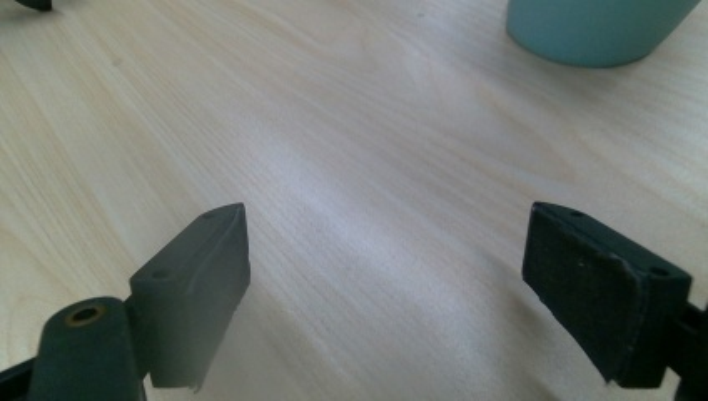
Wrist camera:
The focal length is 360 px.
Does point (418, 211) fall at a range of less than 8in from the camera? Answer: Yep
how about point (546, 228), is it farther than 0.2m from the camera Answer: Nope
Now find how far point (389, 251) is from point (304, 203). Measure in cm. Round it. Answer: Roughly 4cm
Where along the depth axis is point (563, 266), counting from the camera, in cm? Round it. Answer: Roughly 8cm
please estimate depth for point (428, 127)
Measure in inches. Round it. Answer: Roughly 6in
